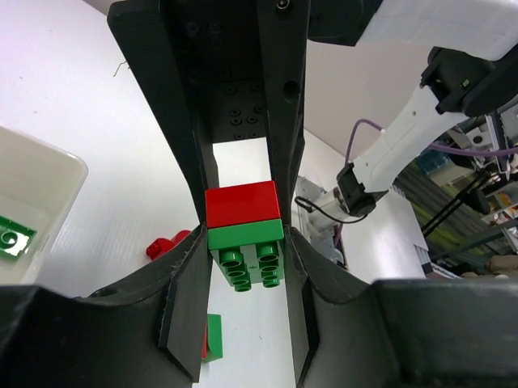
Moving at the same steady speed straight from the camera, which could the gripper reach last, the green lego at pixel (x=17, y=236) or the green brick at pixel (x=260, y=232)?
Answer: The green lego
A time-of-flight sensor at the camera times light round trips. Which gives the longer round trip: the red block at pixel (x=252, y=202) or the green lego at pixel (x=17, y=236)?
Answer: The green lego
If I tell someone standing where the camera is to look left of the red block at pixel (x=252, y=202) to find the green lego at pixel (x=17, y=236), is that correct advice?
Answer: Yes
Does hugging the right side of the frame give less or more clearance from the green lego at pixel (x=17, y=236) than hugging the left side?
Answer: More
